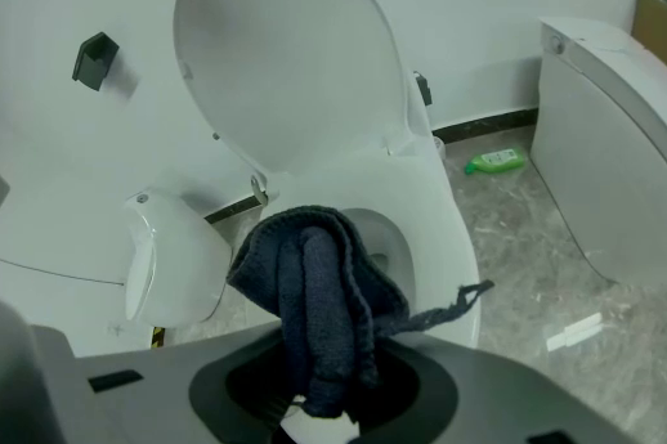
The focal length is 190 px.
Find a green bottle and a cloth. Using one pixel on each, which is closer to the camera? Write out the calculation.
Green bottle: at (500, 161), depth: about 55.3 cm
Cloth: at (305, 265), depth: about 8.6 cm
Compare the depths: 8.6 < 55.3
Answer: cloth
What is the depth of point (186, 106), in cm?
58.3
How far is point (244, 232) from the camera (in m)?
1.132
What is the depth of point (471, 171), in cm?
62.5
